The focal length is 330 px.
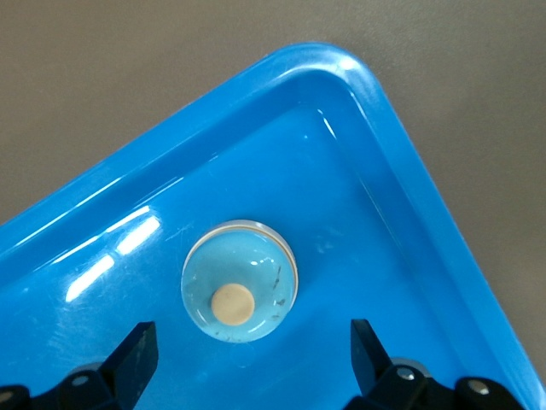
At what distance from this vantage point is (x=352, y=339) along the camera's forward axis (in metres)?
0.142

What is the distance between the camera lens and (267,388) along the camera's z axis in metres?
0.205

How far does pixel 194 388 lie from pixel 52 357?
0.090 m

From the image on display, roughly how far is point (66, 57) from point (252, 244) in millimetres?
148

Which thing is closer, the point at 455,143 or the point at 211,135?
the point at 211,135

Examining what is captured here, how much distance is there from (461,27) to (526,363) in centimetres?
18.6

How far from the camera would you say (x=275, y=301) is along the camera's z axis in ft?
0.532

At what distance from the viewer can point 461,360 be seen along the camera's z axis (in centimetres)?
20.3

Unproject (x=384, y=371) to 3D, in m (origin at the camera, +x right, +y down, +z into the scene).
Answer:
(0.037, 0.056, 0.110)

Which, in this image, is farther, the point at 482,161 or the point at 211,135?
the point at 482,161

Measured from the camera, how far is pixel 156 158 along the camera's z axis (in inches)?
6.18

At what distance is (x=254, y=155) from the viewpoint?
18.8 cm

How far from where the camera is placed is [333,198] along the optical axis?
0.628 ft

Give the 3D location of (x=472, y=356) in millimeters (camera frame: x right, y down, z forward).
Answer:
(120, 91, 199)

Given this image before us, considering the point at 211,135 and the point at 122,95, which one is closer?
the point at 211,135

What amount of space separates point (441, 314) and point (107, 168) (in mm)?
204

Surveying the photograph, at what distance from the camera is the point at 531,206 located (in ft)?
0.640
